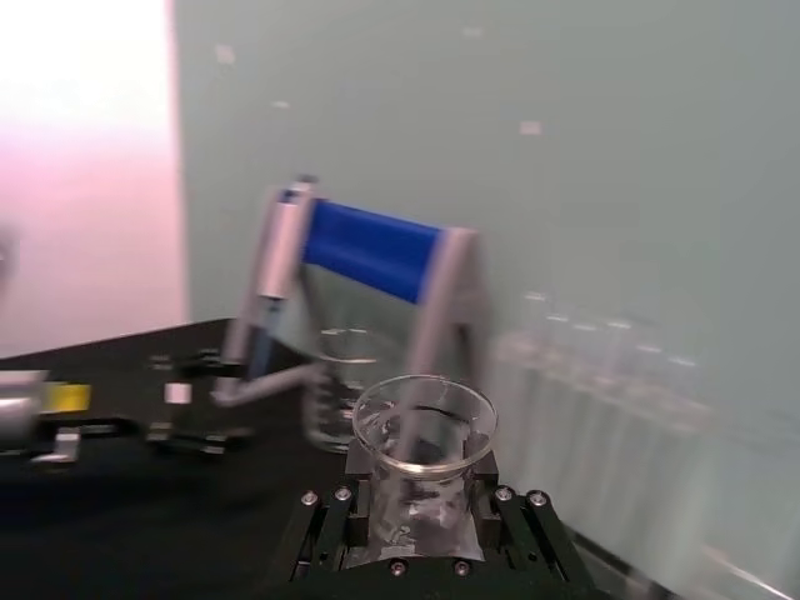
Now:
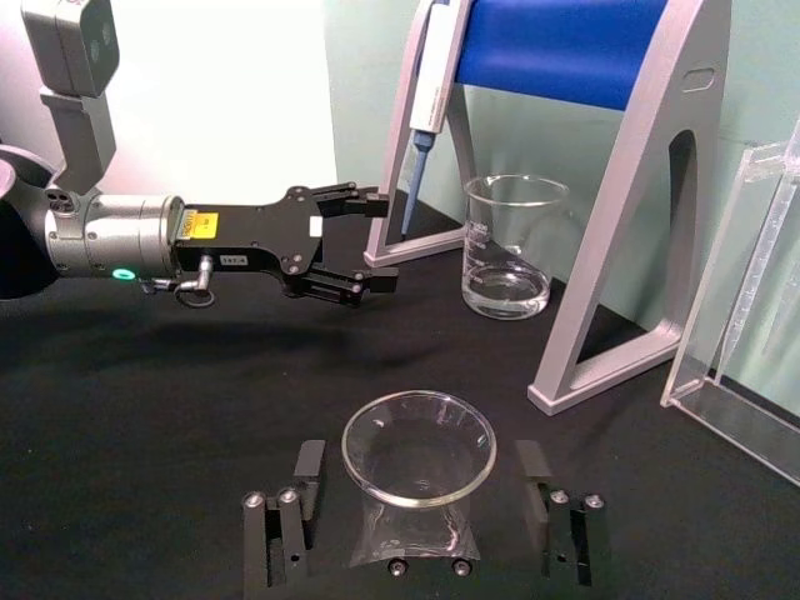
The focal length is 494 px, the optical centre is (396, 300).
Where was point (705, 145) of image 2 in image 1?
[477, 330]
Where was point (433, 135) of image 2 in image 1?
[281, 299]
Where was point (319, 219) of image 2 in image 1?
[182, 386]
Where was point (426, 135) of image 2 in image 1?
[276, 300]
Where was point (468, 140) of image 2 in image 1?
[313, 296]
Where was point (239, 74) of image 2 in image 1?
[93, 207]
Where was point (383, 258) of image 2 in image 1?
[239, 397]
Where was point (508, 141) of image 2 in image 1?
[347, 295]
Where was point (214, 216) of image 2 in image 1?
[86, 388]
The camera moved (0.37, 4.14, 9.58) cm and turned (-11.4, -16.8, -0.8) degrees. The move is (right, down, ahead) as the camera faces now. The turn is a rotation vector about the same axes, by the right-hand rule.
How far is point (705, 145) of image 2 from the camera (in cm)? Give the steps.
Match in image 1: (477, 330)
Lens distortion: small
With the camera's turn undone = (477, 330) rotated by (11.4, 16.8, 0.8) degrees = (640, 231)
Parallax in y = 231 - 145 = 86 px
Pixels from centre = 231 - 300 = -69 px
Depth = (focal length × move down - pixels from centre × move ahead) / parallax = (494 × 4.14 - (-69) × 9.58) / 86 = (2045.16 - (-661.02)) / 86 = 2706.18 / 86 = 31.5 cm
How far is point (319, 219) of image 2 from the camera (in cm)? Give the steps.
Match in image 1: (182, 386)
Lens distortion: small
With the camera's turn undone = (182, 386) rotated by (11.4, 16.8, 0.8) degrees = (340, 282)
Parallax in y = 282 - 219 = 63 px
Pixels from centre = 282 - 300 = -18 px
Depth = (focal length × move down - pixels from centre × move ahead) / parallax = (494 × 4.14 - (-18) × 9.58) / 63 = (2045.16 - (-172.44)) / 63 = 2217.6 / 63 = 35.2 cm
